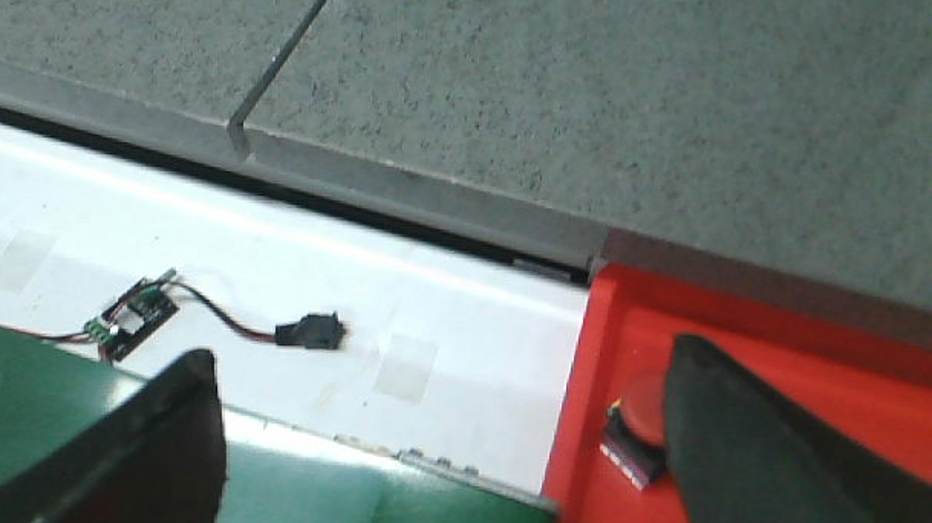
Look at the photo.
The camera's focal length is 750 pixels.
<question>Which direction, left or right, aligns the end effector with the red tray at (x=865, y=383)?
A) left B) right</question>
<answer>B)</answer>
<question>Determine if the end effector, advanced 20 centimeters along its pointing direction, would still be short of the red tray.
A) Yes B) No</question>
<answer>A)</answer>
